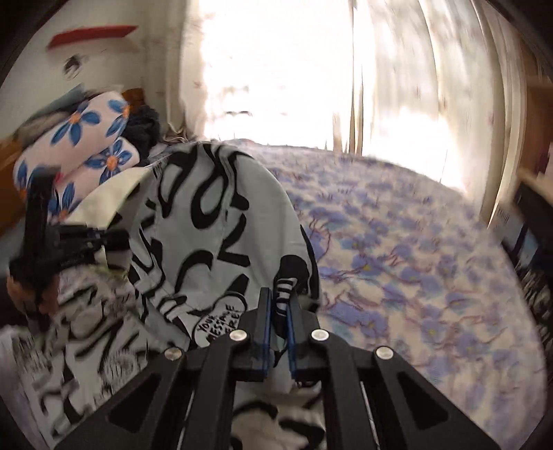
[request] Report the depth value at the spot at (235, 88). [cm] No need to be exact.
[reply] Around 98 centimetres.
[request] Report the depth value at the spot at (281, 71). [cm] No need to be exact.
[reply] Around 84 centimetres.
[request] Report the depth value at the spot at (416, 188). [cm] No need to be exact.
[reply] Around 56 centimetres.
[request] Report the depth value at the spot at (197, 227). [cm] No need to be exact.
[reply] Around 15 centimetres.
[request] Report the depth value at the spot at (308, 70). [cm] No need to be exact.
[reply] Around 78 centimetres.
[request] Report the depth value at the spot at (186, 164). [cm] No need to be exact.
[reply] Around 14 centimetres.
